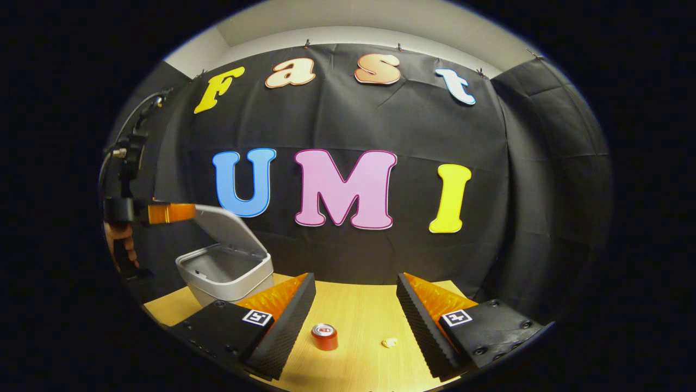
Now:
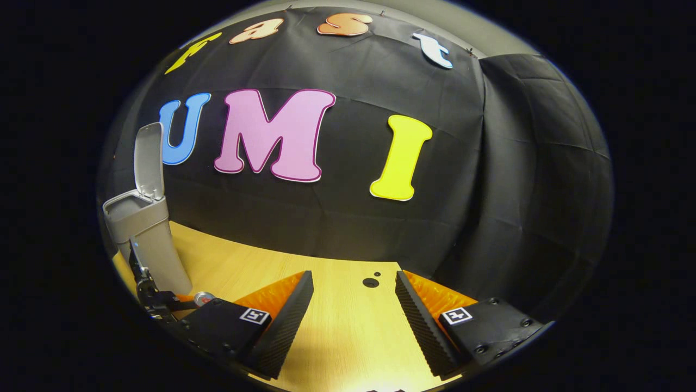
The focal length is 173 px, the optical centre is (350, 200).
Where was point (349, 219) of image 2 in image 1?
[415, 252]
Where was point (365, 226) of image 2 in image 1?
[427, 256]
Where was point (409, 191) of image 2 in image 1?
[459, 224]
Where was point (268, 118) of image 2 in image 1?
[344, 179]
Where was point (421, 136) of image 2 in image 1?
[463, 178]
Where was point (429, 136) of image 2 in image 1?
[469, 176]
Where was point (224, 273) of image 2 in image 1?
[314, 308]
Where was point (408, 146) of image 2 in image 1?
[454, 189]
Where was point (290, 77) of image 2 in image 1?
[352, 136]
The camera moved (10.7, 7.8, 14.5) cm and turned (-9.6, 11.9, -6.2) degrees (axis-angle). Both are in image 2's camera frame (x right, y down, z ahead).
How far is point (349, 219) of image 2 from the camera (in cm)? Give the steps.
In image 1: (415, 252)
Lens distortion: too large to triangulate
Depth by eye: about 58.4 cm
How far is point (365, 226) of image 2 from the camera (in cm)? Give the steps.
In image 1: (427, 256)
Lens distortion: too large to triangulate
Depth by eye: about 60.7 cm
